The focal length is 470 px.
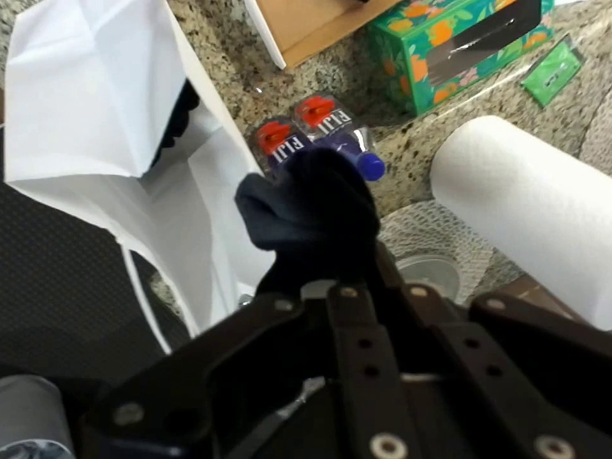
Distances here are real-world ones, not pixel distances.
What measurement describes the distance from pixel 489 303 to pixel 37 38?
0.426 metres

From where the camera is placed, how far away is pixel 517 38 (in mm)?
649

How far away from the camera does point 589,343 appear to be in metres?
0.108

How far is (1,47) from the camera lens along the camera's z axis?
1.587 feet

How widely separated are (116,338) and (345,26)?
171.8 centimetres

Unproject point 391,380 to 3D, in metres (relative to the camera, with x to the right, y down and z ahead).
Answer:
(0.016, 0.028, 0.087)

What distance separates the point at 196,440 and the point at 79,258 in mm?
1729

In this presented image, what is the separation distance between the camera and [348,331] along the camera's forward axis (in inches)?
4.08

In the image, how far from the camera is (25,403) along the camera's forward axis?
1740 mm

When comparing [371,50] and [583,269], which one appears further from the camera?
[371,50]

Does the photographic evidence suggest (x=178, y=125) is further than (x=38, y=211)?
No

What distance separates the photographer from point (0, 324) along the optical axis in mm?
1652

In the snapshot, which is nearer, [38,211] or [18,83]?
[18,83]

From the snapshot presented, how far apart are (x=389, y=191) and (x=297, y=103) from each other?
18.5 centimetres

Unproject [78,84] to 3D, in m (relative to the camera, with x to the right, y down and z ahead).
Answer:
(-0.170, -0.108, 0.339)

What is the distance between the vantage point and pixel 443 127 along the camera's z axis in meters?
0.663

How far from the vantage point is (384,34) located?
24.20 inches
